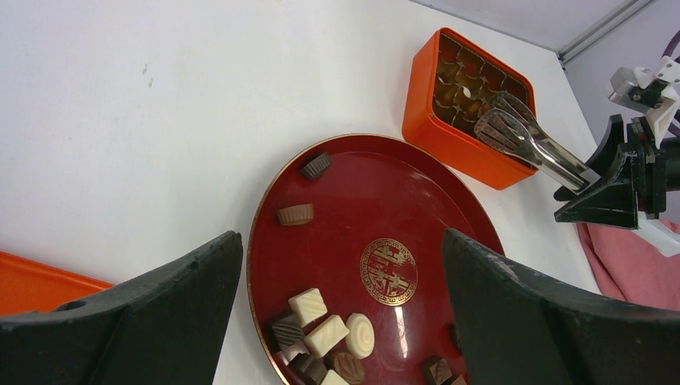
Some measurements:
Suppose a camera move to centre the orange gridded box at pixel [454, 64] is too large. Which side of centre will the orange gridded box at pixel [454, 64] end up on, left or right?
left
Poking the orange gridded box at pixel [454, 64] so it moves toward the image's vertical centre line: left or right side?
right
